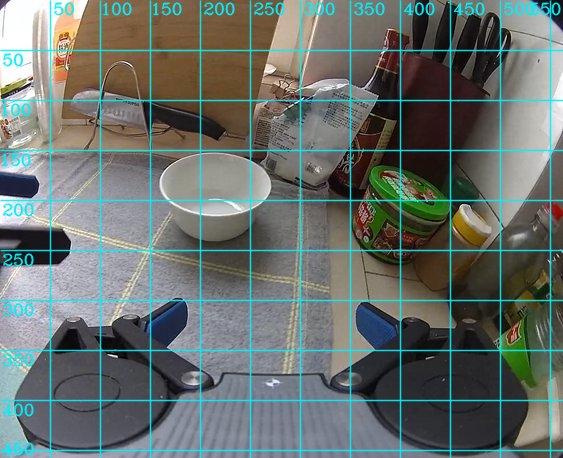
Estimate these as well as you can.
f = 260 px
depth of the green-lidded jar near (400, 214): 24.1 centimeters
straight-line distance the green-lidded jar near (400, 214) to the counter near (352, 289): 9.0 centimeters
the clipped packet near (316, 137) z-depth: 31.0 centimeters
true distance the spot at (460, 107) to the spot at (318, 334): 32.3 centimeters
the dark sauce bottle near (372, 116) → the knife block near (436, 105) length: 9.3 centimeters
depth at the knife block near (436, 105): 25.2 centimeters
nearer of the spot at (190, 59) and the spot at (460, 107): the spot at (460, 107)
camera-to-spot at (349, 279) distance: 26.0 centimeters
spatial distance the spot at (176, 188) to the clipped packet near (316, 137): 18.1 centimeters
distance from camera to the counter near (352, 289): 25.3 centimeters
